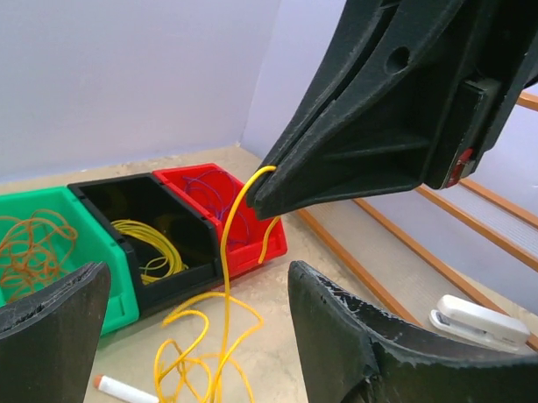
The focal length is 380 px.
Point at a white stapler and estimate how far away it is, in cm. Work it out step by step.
Pixel: (483, 326)
Endpoints: (436, 309), (525, 341)
Size in pixels = √((525 − 436)² + (341 − 309)²) = 95 px
Physical size ≈ 11.0 cm
Distance = focal length × physical size ÷ size in pixels = 380 × 11.0 ÷ 95 = 44.0 cm
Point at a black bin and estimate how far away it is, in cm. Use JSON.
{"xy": [135, 198], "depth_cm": 52.2}
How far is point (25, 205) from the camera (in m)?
0.41
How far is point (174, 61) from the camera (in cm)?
68.6
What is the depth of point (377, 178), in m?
0.17
